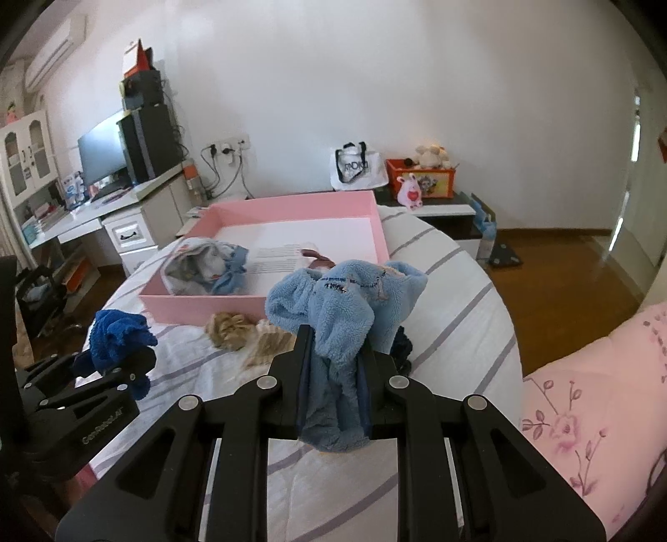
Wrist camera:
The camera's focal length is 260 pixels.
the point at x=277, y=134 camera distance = 135 centimetres
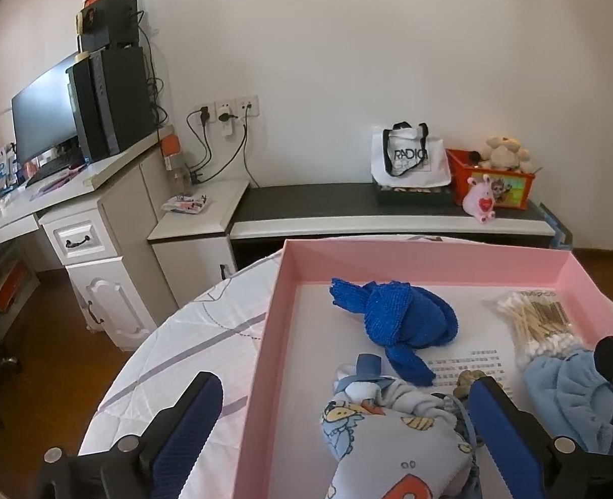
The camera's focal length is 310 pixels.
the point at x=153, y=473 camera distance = 6 centimetres
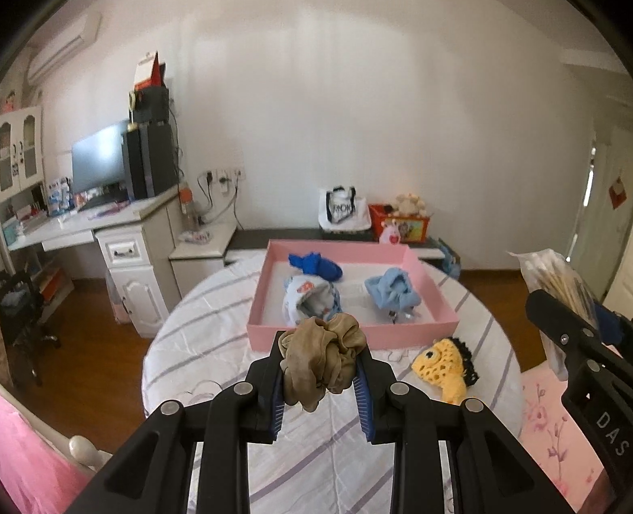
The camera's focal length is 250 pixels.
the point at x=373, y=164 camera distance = 162 centimetres
